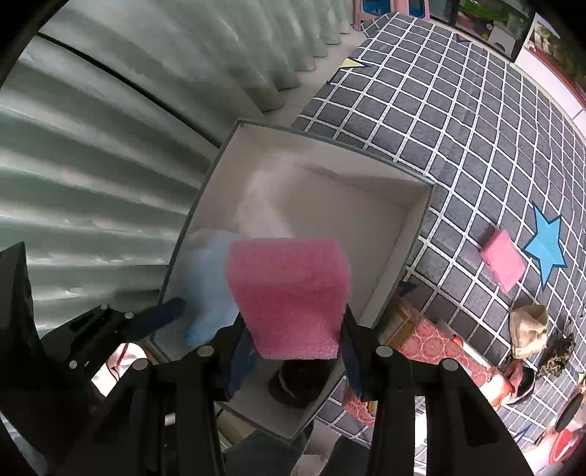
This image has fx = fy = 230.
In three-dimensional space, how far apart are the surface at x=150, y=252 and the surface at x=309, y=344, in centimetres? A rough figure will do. 92
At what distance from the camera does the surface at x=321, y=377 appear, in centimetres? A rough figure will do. 22
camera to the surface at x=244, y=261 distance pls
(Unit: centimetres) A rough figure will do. 8
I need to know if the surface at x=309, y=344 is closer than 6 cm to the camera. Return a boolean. False
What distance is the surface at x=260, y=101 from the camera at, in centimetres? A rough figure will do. 82
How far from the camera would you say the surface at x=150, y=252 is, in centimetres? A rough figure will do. 80
